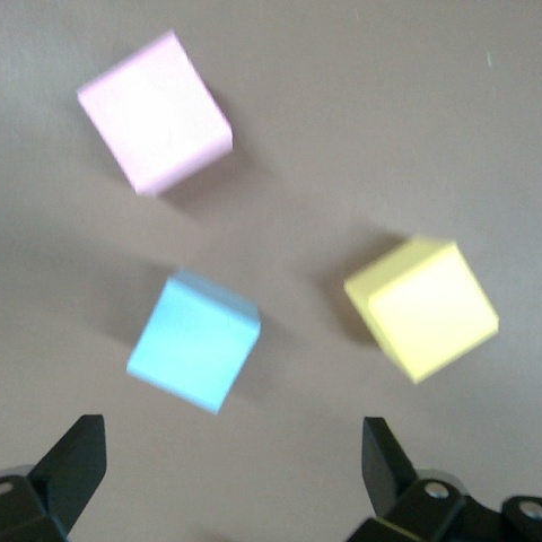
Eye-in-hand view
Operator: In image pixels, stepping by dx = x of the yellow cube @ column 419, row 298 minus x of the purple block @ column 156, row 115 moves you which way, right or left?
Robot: right
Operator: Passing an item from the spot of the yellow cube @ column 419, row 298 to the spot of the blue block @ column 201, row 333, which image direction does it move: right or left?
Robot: left
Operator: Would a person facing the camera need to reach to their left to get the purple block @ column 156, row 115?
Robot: no
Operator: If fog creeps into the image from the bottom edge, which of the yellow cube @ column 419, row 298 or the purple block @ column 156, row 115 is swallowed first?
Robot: the yellow cube
